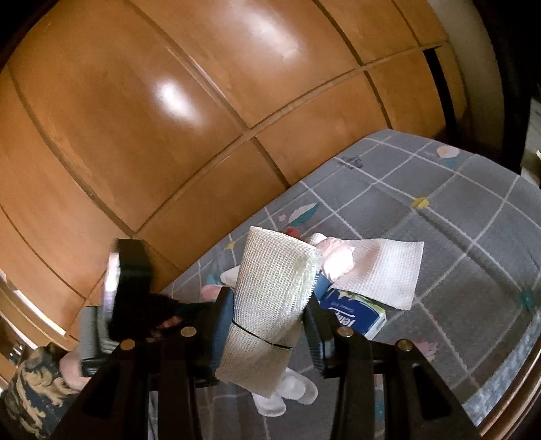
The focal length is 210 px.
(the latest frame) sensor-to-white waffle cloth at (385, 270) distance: 20.5 centimeters
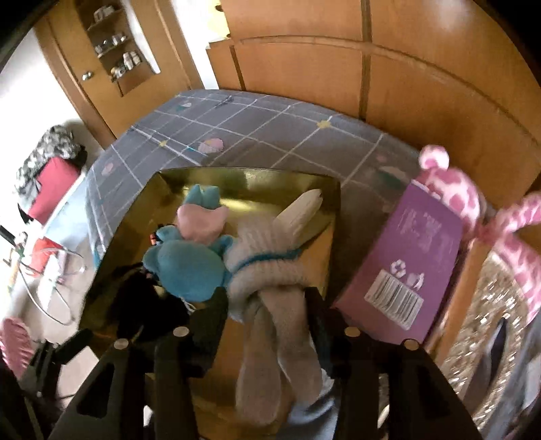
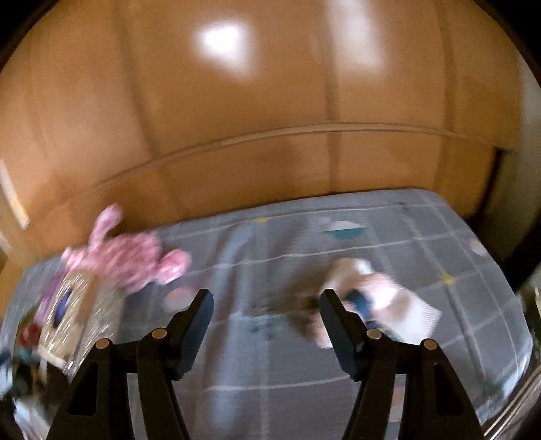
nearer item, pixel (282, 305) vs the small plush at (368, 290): the small plush at (368, 290)
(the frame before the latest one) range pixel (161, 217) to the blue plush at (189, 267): 16.8 centimeters
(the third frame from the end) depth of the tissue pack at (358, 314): 18.1 centimeters
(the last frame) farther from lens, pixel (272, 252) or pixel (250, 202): pixel (250, 202)
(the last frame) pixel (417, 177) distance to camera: 47.0 centimeters
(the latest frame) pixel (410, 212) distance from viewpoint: 38.2 centimeters
